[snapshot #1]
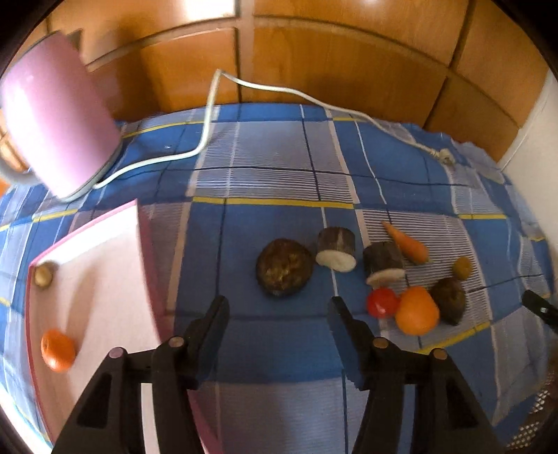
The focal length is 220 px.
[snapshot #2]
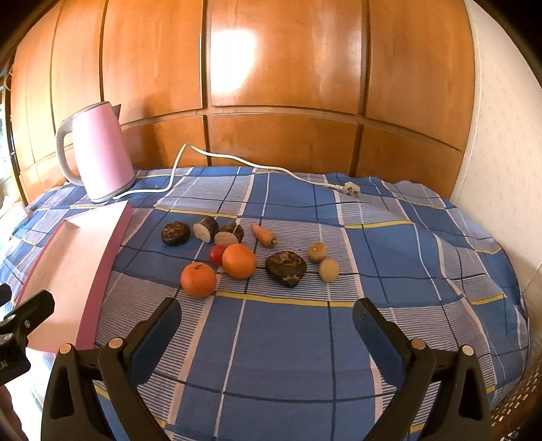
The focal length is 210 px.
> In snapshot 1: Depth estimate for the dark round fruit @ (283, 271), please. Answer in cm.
I'd say 14.8 centimeters.
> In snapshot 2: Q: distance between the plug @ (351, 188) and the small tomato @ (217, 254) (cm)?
Estimated: 29.8 centimeters.
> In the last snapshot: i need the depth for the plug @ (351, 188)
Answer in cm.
The plug @ (351, 188) sits about 39.2 centimeters away.
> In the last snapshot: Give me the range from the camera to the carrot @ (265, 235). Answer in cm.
Looks like 28.4 centimeters.
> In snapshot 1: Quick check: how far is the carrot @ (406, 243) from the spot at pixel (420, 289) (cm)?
Around 5.8 centimeters.
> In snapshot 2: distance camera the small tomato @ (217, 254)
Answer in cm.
Approximately 24.9 centimeters.
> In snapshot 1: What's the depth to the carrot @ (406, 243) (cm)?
The depth is 18.1 centimeters.
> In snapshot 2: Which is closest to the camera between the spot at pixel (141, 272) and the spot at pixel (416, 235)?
I'd say the spot at pixel (141, 272).
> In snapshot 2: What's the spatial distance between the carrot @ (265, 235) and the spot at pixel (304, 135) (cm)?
My estimate is 31.5 centimeters.
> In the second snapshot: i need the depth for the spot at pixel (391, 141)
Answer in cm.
The spot at pixel (391, 141) sits about 42.9 centimeters away.
